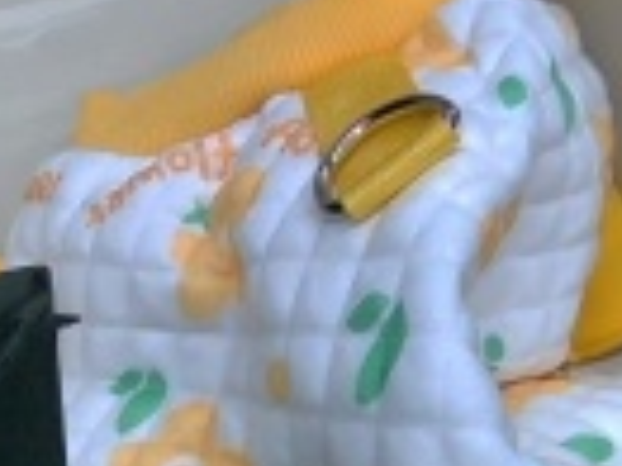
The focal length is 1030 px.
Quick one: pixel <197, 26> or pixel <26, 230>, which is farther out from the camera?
Pixel <197, 26> is further.

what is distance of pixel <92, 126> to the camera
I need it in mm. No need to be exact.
It's roughly 224 mm from the lens.

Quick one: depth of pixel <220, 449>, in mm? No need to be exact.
177 mm from the camera.

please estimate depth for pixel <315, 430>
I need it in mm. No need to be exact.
Around 147 mm.

